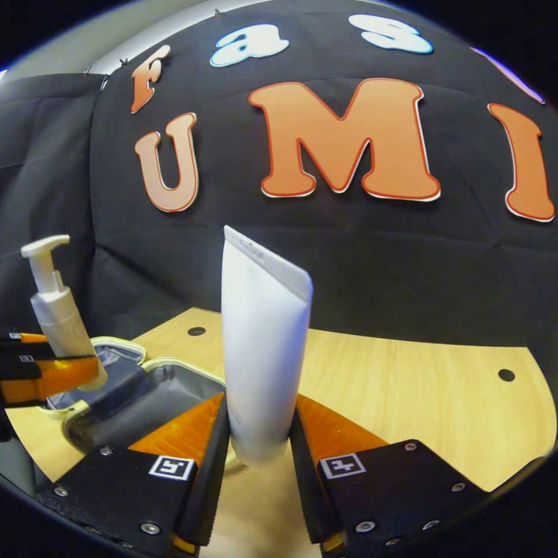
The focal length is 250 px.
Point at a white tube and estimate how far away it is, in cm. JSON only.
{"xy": [266, 287], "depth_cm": 8.1}
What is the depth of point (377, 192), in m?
0.37
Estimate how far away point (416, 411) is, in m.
0.30
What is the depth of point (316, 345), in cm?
54.8
